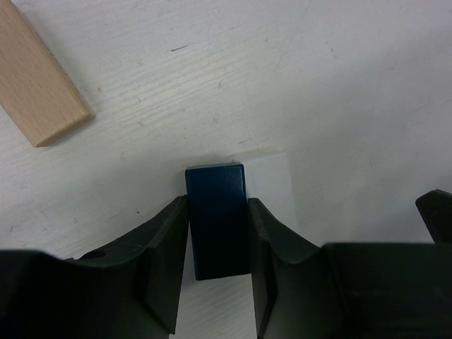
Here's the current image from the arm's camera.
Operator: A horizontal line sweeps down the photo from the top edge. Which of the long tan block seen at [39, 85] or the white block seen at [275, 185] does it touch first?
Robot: the long tan block
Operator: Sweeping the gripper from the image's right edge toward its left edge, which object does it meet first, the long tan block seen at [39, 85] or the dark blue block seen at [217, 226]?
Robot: the dark blue block
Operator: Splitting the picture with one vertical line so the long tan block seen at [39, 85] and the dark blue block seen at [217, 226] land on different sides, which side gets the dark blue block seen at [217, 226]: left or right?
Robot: right
